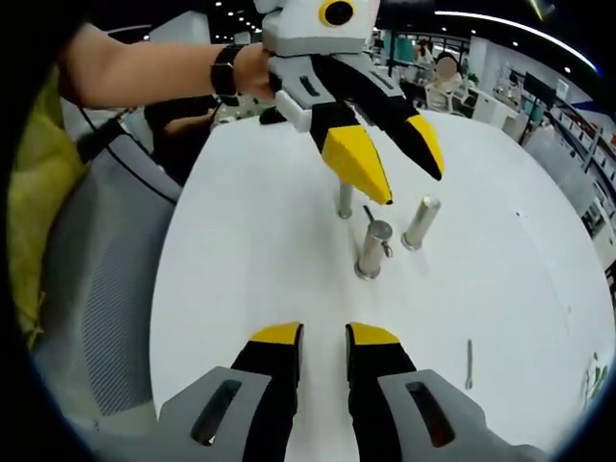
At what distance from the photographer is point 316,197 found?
261 mm

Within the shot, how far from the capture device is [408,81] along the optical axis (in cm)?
151.5

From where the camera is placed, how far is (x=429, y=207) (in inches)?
6.35

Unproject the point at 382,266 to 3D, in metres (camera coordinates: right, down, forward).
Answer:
(0.065, 0.032, 0.198)

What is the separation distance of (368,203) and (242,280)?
175mm

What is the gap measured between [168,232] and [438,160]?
1.040 ft

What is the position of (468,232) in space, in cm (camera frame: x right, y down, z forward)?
(20.1, -0.3, 21.9)

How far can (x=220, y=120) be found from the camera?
2.983 ft

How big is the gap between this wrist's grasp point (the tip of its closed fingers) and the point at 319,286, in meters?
0.063

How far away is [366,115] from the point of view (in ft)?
0.443

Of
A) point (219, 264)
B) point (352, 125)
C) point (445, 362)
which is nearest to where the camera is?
point (352, 125)

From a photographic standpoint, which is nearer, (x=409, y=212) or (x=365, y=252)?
(x=365, y=252)

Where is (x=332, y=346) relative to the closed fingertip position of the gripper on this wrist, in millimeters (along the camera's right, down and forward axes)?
(8, 31, 27)

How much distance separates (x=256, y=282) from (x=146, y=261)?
0.178 meters

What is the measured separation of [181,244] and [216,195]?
3.62 inches

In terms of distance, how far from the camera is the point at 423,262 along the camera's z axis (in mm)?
197

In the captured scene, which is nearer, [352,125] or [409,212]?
[352,125]

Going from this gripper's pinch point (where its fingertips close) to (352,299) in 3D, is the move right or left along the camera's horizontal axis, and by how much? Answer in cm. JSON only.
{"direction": "right", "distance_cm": 2.8}

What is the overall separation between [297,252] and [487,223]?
277 millimetres

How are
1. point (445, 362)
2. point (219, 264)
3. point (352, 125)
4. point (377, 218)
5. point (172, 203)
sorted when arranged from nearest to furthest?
point (352, 125) < point (445, 362) < point (219, 264) < point (377, 218) < point (172, 203)

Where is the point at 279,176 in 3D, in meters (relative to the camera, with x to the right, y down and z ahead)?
(-0.057, -0.086, 0.292)

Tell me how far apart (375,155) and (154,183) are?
1.062 feet

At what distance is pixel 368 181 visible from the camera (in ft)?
0.329

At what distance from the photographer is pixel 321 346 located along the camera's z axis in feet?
0.499

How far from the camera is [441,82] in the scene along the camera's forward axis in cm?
132.1

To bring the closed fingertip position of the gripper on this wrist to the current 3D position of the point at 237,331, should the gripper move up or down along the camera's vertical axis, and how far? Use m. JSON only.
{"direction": "down", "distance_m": 0.026}

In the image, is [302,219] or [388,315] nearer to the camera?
[388,315]
